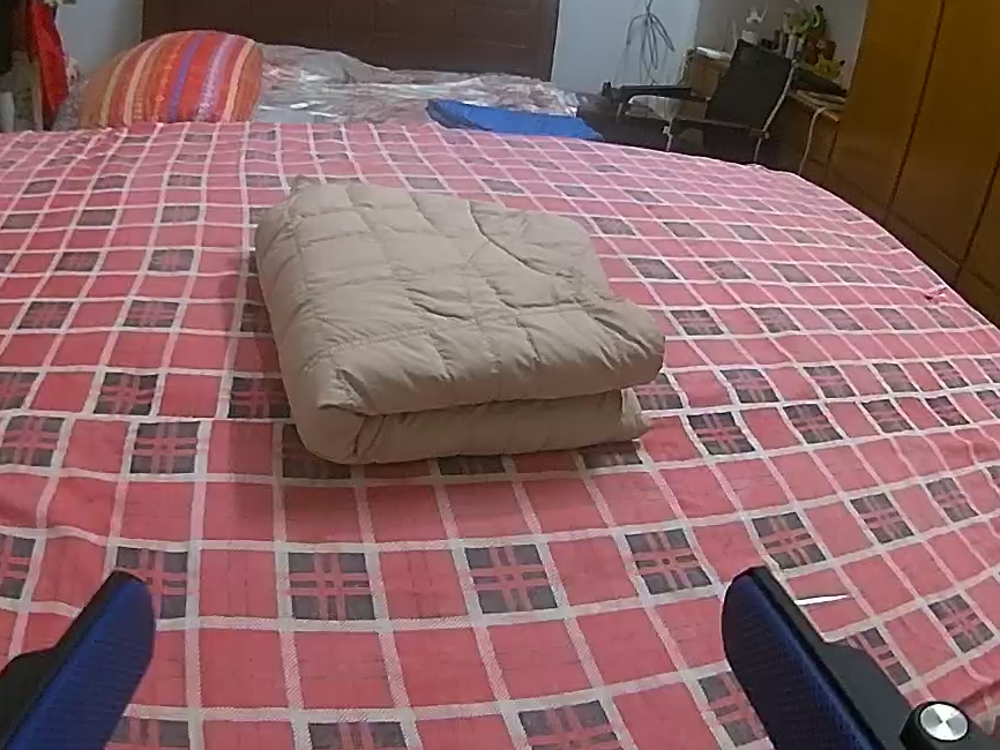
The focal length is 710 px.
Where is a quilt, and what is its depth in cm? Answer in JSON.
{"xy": [456, 323], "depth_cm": 40.8}
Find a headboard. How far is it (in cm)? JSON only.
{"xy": [348, 10], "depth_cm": 297.3}
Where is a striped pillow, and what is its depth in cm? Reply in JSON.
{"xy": [176, 80], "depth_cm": 172.0}
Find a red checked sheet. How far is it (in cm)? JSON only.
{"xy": [553, 625], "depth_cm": 33.7}
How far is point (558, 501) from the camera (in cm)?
41.3
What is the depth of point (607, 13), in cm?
310.8
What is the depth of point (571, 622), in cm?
34.0
